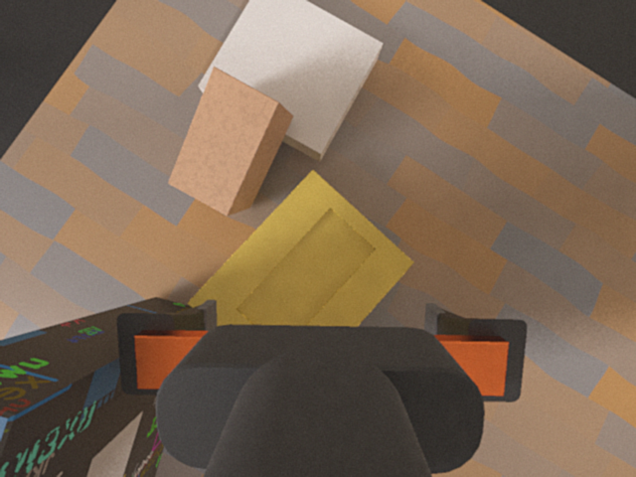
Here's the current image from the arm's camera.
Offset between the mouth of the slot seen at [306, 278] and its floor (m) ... 0.003
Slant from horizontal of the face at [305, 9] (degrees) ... 0
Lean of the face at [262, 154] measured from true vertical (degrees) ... 0
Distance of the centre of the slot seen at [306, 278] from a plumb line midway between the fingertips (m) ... 0.017
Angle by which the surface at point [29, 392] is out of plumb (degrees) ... 0
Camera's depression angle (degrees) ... 86
